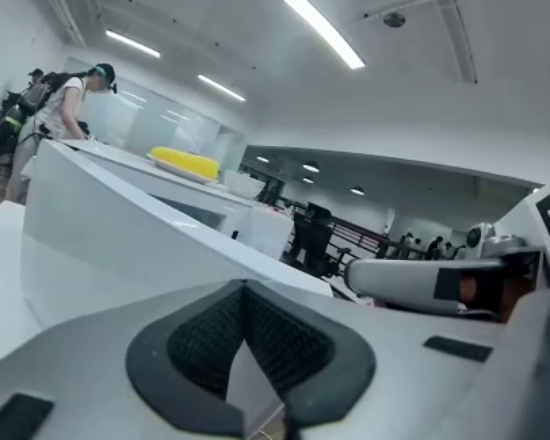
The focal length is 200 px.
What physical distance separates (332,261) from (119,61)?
6050 millimetres

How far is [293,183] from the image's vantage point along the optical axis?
6.078 m

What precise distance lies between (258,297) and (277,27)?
4031mm

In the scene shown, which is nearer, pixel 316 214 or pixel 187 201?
pixel 187 201

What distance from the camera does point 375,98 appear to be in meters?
3.054

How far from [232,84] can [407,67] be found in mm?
4023

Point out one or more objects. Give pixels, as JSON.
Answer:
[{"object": "door", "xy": [130, 237]}]

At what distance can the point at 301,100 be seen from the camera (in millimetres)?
4236

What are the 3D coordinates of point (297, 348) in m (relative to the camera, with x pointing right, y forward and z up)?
(0.010, 0.080, -0.052)

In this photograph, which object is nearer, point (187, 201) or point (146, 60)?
point (187, 201)

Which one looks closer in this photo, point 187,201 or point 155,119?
point 187,201

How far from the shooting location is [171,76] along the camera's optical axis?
392.0cm

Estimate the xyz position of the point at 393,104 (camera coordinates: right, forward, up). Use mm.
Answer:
(2026, 2868, 1793)

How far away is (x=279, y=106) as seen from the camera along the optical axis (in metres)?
4.734

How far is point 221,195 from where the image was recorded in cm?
36.5

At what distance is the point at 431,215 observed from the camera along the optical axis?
448.2cm

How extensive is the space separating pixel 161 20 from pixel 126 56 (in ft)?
4.446

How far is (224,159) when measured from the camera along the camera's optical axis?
527.2 cm
